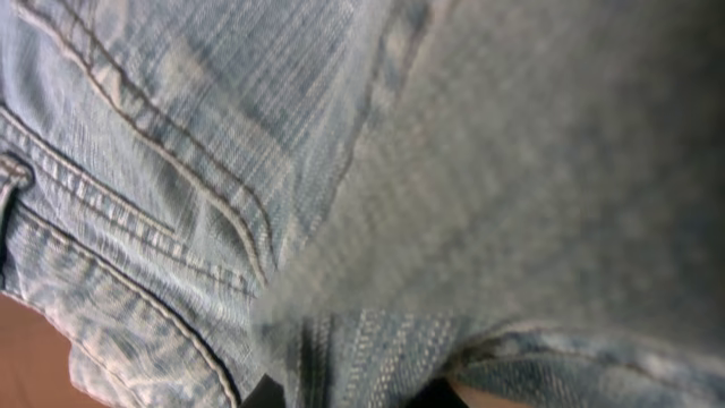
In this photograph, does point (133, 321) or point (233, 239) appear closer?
point (233, 239)

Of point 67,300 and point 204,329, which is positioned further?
point 67,300

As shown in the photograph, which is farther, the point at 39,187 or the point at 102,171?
the point at 39,187

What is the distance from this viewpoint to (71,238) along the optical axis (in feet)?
0.58

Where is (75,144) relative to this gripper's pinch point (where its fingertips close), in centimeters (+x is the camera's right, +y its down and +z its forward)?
(-12.8, -6.1, 7.0)

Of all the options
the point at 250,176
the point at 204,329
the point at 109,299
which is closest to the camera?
the point at 250,176

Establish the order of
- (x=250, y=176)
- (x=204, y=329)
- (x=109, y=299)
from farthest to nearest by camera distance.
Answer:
1. (x=109, y=299)
2. (x=204, y=329)
3. (x=250, y=176)

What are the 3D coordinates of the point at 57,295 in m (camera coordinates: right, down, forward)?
(-0.157, 0.048, 0.190)

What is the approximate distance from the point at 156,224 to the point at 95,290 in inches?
2.35

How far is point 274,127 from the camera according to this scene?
128mm

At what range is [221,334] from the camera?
5.84 inches

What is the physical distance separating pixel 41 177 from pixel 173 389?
0.12 meters

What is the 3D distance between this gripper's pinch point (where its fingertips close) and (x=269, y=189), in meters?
0.06

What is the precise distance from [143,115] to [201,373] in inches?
4.32

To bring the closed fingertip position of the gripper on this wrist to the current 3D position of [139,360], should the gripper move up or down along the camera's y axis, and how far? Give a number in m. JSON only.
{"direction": "down", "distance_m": 0.040}

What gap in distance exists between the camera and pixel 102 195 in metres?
0.16

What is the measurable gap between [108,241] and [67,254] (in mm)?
32

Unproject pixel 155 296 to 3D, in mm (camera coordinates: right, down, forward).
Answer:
(-91, 42, 163)

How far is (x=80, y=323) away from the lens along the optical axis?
186mm

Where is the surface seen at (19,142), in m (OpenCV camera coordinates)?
(-0.168, -0.030, 0.180)

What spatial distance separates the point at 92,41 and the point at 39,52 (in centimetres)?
3.5

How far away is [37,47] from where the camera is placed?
0.535ft

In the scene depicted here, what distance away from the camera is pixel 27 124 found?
17.5cm

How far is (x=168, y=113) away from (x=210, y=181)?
0.03 meters

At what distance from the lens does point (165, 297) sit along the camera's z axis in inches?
6.34

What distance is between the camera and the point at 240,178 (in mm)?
135
